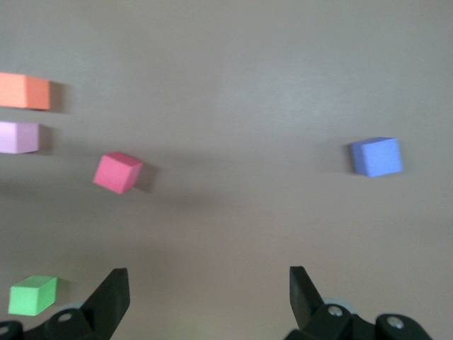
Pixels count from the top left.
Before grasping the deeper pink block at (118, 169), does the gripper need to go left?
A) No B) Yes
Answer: B)
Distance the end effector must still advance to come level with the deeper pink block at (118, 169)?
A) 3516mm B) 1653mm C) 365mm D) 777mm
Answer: C)
